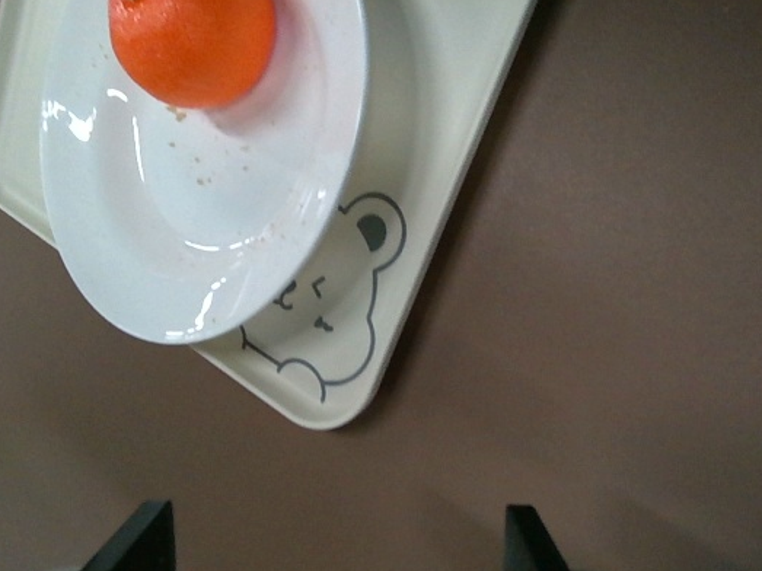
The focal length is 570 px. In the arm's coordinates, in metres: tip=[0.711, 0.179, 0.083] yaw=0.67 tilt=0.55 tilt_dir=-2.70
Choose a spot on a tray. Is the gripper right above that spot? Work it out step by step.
Tray: pixel (452, 120)
Going straight down, the gripper lands at: (456, 454)
Offset right in the picture ≈ 0.000 m
Offset up in the picture ≈ 0.139 m
Picture right, in the arm's axes = (cos(yaw), sin(yaw)) = (cos(0.67), sin(0.67)) = (0.784, 0.621)
Picture up, in the arm's axes = (-sin(yaw), cos(yaw)) = (-0.621, 0.784)
Move = offset right · picture right + offset up · picture up = 0.000 · (0.784, 0.621) + 0.139 · (-0.621, 0.784) = (-0.086, 0.109) m
New position = tip + move = (0.711, 0.179) + (-0.086, 0.109) = (0.625, 0.288) m
Length of the move = √((-0.086)² + 0.109²) = 0.139 m
Lined up (within 0.02 m)? 0.139 ≥ 0.02, so no
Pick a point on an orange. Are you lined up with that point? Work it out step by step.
Orange: pixel (194, 25)
Going straight down, the gripper lands at: (456, 454)
Offset right in the picture ≈ -0.093 m
Offset up in the picture ≈ 0.181 m
Picture right, in the arm's axes = (cos(yaw), sin(yaw)) = (cos(0.67), sin(0.67)) = (0.784, 0.621)
Picture up, in the arm's axes = (-sin(yaw), cos(yaw)) = (-0.621, 0.784)
Move = offset right · picture right + offset up · picture up = -0.093 · (0.784, 0.621) + 0.181 · (-0.621, 0.784) = (-0.185, 0.084) m
New position = tip + move = (0.711, 0.179) + (-0.185, 0.084) = (0.526, 0.263) m
Length of the move = √((-0.185)² + 0.084²) = 0.203 m
Lined up (within 0.02 m)? 0.203 ≥ 0.02, so no
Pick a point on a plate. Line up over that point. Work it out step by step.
Plate: pixel (206, 254)
Going straight down, the gripper lands at: (456, 454)
Offset right in the picture ≈ -0.137 m
Offset up in the picture ≈ 0.092 m
Picture right, in the arm's axes = (cos(yaw), sin(yaw)) = (cos(0.67), sin(0.67)) = (0.784, 0.621)
Picture up, in the arm's axes = (-sin(yaw), cos(yaw)) = (-0.621, 0.784)
Move = offset right · picture right + offset up · picture up = -0.137 · (0.784, 0.621) + 0.092 · (-0.621, 0.784) = (-0.165, -0.013) m
New position = tip + move = (0.711, 0.179) + (-0.165, -0.013) = (0.546, 0.166) m
Length of the move = √((-0.165)² + (-0.013)²) = 0.166 m
Lined up already (within 0.02 m)? 0.166 ≥ 0.02, so no
